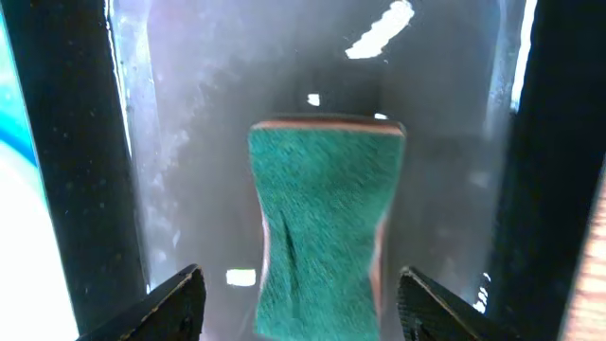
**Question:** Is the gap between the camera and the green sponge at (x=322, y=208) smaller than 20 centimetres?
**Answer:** Yes.

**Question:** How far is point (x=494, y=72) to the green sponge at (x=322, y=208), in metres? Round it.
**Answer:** 0.09 metres.

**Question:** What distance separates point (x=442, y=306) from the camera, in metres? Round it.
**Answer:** 0.07 metres.

